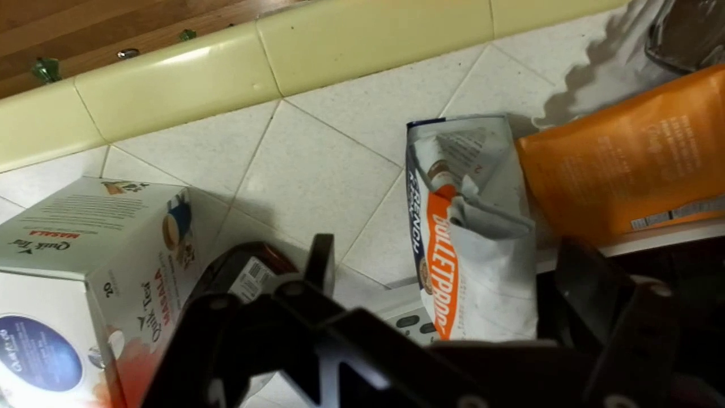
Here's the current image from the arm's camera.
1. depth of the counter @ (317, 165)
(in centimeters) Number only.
33.9
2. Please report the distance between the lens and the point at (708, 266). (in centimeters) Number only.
29.2
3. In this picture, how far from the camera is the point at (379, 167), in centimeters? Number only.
33.5
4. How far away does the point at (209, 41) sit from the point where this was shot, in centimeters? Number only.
30.1
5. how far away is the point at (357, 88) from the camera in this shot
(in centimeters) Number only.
30.6
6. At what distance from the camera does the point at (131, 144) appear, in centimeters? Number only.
34.6
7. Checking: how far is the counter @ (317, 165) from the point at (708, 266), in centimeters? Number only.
29.4
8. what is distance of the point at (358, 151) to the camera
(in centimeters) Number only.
33.0
